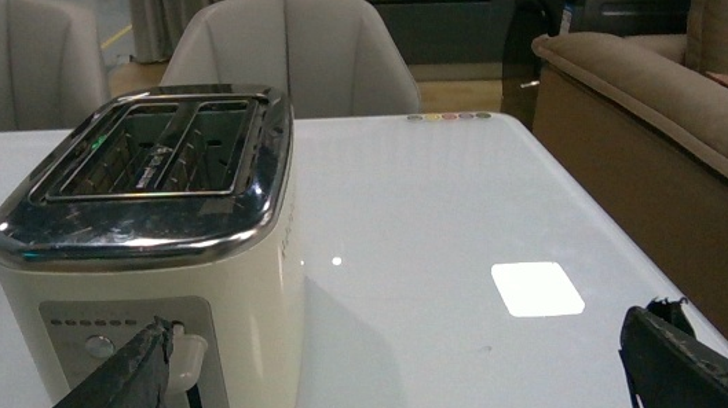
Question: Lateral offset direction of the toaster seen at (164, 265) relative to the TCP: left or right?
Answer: left

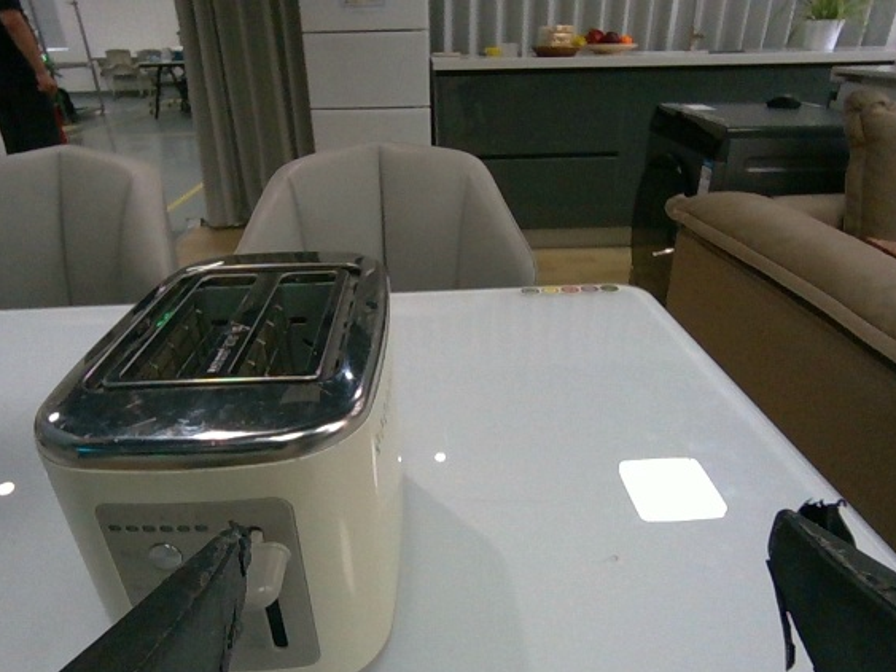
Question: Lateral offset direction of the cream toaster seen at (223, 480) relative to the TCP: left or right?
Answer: left

